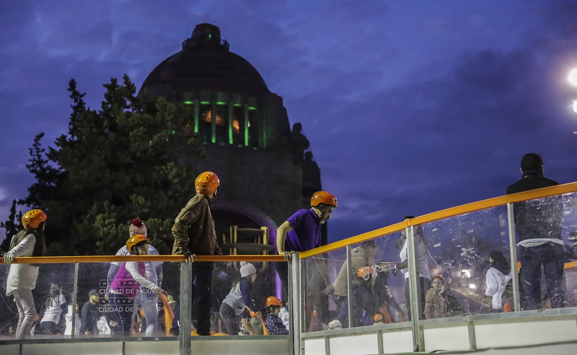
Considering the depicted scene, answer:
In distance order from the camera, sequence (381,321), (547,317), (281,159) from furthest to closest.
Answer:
(281,159), (381,321), (547,317)

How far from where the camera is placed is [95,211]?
2578 cm

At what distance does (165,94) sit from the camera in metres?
41.1

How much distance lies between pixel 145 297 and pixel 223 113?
112 ft

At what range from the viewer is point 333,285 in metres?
8.56

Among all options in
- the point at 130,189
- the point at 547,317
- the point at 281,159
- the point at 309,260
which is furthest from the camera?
the point at 281,159

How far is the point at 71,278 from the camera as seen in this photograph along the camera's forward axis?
31.1 feet

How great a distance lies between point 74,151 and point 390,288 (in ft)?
69.7

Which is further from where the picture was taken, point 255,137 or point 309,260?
point 255,137

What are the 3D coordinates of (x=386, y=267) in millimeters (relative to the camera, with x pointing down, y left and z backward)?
(946, -1026, -7664)

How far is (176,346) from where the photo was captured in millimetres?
9281

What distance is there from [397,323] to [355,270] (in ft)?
3.02

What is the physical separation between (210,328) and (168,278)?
84cm

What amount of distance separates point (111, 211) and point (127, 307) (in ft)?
55.4

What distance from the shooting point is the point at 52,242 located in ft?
88.2

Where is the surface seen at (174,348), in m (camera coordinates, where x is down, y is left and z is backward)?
(2.18, 1.46, -9.28)

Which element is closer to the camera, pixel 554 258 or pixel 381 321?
pixel 554 258

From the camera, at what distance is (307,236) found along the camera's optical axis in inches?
380

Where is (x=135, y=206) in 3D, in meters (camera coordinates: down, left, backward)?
(1.04, 5.48, -26.12)

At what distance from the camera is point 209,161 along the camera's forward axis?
39625 mm

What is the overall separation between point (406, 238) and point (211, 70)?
36947 millimetres

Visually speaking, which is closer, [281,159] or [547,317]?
[547,317]

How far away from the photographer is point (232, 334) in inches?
368
